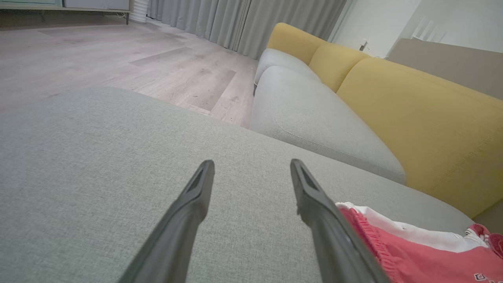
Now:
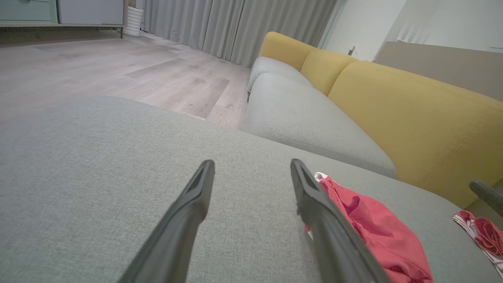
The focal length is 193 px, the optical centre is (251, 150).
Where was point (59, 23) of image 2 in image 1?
[63, 7]
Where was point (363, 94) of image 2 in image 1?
[374, 93]
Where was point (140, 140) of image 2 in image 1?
[140, 139]
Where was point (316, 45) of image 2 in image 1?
[326, 38]
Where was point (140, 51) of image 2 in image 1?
[145, 38]
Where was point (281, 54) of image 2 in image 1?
[289, 47]
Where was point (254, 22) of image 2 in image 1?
[263, 12]
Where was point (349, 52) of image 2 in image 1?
[361, 48]
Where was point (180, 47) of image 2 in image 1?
[187, 36]
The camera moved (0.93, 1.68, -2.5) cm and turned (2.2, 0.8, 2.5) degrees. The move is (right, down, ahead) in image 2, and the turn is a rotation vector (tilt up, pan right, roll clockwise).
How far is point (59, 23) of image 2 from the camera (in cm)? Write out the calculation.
In image 1: (63, 7)
Lens distortion: too large to triangulate
Estimated depth ~ 150.9 cm
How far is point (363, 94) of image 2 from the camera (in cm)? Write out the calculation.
In image 1: (374, 93)
Lens distortion: small
Without the rotation = (374, 93) rotated by (-2.2, -0.8, -2.5) degrees = (367, 96)
Parallax in x = 367 - 363 = 4 px, too small to triangulate
Estimated depth ~ 115.0 cm
